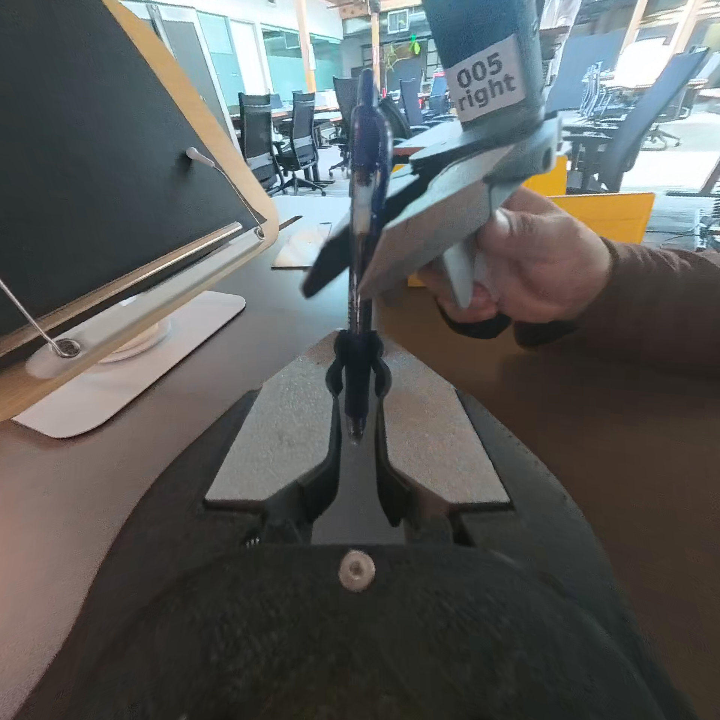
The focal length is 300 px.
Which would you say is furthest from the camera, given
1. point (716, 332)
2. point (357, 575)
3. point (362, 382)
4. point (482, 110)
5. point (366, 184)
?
point (716, 332)

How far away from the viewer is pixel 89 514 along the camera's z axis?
192 mm

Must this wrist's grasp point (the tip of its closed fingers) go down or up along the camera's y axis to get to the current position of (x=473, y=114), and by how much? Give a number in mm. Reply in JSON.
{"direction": "up", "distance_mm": 134}

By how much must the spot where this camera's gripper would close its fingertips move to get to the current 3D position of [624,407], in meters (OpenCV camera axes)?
(0.199, 0.050, 0.074)

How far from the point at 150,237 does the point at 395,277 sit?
0.225 meters

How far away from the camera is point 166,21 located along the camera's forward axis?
0.635 m

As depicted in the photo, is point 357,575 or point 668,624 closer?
point 357,575

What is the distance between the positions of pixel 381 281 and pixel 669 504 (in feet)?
0.699

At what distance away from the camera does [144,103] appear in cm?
26.0

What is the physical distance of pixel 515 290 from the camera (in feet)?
0.637

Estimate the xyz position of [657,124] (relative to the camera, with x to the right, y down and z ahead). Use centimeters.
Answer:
(437.4, -346.4, 444.0)

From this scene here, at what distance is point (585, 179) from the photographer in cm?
158.5

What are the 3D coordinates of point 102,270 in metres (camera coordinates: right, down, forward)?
(-0.175, -0.061, 0.205)

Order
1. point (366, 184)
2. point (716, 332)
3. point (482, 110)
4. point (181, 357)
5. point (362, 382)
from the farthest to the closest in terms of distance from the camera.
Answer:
point (181, 357)
point (716, 332)
point (482, 110)
point (362, 382)
point (366, 184)

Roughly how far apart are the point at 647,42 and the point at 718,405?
7.350 metres

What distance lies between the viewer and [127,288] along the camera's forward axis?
212 millimetres

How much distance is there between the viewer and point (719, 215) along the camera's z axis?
1984 mm

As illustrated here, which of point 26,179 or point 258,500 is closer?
point 258,500

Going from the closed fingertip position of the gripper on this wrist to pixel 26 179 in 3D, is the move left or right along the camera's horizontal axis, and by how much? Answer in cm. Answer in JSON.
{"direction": "left", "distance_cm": 20.6}

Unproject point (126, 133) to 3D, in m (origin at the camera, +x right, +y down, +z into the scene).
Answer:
(-0.187, -0.181, 0.242)

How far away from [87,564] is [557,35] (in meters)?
3.118

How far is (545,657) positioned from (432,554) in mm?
18

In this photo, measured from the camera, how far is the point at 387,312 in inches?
13.59

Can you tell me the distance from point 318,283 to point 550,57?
343.2cm

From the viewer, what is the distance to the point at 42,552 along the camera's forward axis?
0.177 m

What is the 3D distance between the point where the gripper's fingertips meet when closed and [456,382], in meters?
0.138

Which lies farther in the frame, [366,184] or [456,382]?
[456,382]
